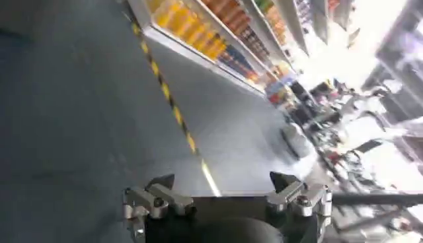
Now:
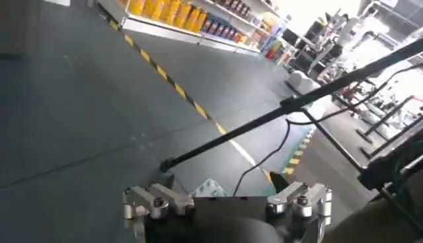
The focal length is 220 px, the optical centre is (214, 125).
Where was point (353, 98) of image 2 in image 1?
[338, 164]
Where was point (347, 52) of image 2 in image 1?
[345, 122]
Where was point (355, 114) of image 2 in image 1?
[336, 180]
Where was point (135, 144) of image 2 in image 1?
[110, 167]
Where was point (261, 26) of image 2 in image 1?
[273, 71]
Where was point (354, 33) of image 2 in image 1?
[356, 108]
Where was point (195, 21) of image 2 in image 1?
[214, 48]
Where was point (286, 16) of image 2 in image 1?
[299, 70]
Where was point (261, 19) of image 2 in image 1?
[275, 65]
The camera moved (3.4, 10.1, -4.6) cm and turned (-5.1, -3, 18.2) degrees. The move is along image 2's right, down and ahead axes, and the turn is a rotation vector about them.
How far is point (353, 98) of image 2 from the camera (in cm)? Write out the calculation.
Same point in image 1: (338, 164)
Lens distortion: small
With the camera's turn undone = (338, 164) rotated by (5.1, 3, -18.2) degrees = (356, 102)
Disparity in y = 102 − 98 = 4 px, too small to triangulate
Estimated depth ≈ 537.9 cm
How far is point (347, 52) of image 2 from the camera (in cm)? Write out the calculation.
Same point in image 1: (345, 122)
Lens distortion: small
With the camera's turn undone = (345, 122) rotated by (5.1, 3, -18.2) degrees = (352, 58)
Disparity in y = 58 − 52 = 6 px, too small to triangulate
Estimated depth ≈ 306.7 cm
